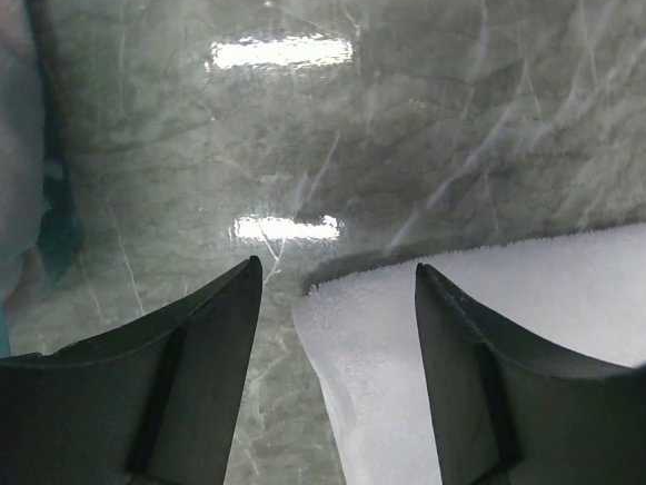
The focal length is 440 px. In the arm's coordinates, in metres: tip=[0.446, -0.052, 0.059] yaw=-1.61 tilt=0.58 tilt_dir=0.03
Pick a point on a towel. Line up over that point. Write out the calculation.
Towel: pixel (620, 296)
Spot straight below the gripper: (346, 229)
Offset right in the picture ≈ 0.124 m
Offset up in the picture ≈ -0.029 m
Picture right, in the arm's axes = (cos(yaw), sin(yaw)) = (cos(-1.61), sin(-1.61)) = (-0.039, -0.999)
Picture up, in the arm's axes = (-sin(yaw), cos(yaw)) = (0.999, -0.039)
Move = offset right × picture right + offset up × picture up = 0.124 × (-0.039, -0.999) + (-0.029) × (0.999, -0.039) = (-0.034, -0.123) m
Goal = tip + move = (0.446, -0.052) + (-0.034, -0.123) = (0.412, -0.175) m
Distance to move = √((-0.034)² + (-0.123)²) = 0.128 m
Lined up before moving (within 0.02 m)? 0.128 ≥ 0.02, so no
